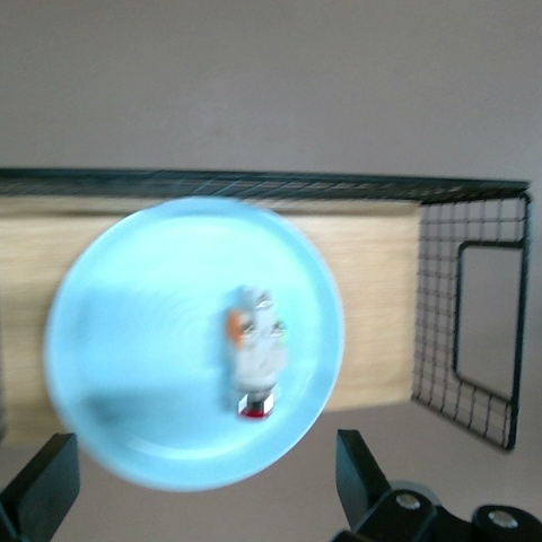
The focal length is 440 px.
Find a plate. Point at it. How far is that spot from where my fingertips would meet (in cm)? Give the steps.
Where the fingertips would meet: pixel (209, 441), depth ≈ 16.4 cm
Plate: pixel (139, 372), depth ≈ 29.7 cm
Ahead = object depth - fingertip depth = 29.7 - 16.4 = 13.3 cm
Right of the fingertips ≈ -5.6 cm
Down from the fingertips ≈ 0.3 cm
Distance = √(ahead² + right² + down²) = √(13.3² + (-5.6)² + 0.3²) = 14.4 cm
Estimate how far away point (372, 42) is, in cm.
46.3
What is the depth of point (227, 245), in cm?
29.4
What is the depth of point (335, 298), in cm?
29.8
